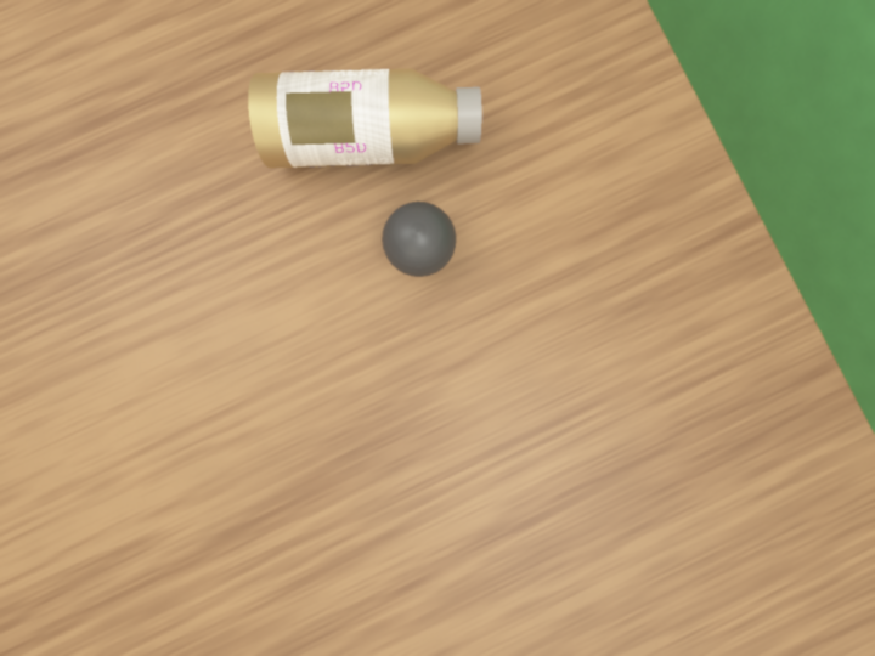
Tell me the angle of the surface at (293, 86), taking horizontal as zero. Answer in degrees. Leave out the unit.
17
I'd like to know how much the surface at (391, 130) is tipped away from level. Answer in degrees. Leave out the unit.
40
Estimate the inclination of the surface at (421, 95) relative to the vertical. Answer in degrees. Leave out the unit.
63
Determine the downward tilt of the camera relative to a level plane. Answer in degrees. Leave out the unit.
86
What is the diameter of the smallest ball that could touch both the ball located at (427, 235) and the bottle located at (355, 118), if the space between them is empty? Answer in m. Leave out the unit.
0.024
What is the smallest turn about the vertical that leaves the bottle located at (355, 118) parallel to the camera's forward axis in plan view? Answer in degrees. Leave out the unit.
88
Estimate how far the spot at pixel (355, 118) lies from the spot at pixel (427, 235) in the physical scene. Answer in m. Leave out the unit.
0.072
